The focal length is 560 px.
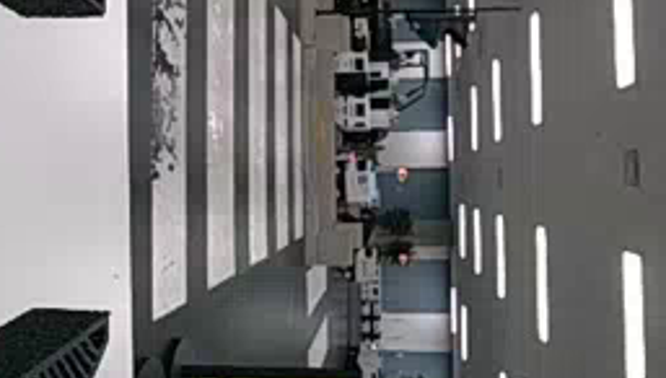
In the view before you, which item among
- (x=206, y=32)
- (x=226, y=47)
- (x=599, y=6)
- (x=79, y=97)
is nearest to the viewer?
(x=79, y=97)

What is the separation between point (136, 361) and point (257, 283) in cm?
204.6

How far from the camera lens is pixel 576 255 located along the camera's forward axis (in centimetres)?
513.3

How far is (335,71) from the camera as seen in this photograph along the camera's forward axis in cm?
893.6

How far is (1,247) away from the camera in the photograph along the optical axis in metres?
0.420

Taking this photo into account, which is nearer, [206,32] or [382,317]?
[206,32]

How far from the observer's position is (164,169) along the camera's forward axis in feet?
8.466

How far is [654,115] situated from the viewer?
3.595 metres

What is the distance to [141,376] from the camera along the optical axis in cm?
226.5

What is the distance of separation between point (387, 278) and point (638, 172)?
836.9cm

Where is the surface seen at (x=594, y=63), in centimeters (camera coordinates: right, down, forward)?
(211.9, -102.3, 457.4)

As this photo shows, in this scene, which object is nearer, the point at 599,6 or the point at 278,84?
the point at 599,6

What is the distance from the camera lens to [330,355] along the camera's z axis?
8.908m

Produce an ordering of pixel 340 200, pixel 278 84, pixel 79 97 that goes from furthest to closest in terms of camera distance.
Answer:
pixel 340 200 → pixel 278 84 → pixel 79 97

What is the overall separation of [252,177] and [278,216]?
100.9 cm

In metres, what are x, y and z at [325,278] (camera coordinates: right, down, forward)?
(-0.124, 1.315, 8.411)

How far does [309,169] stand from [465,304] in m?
5.771

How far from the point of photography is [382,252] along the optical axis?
11767 mm

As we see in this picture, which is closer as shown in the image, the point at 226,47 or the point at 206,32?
the point at 206,32

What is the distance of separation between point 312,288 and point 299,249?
1.045m

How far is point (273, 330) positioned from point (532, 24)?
435.3 cm

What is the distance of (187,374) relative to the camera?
2676 millimetres

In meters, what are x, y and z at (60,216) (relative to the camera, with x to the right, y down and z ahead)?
(-0.243, 0.024, 0.495)
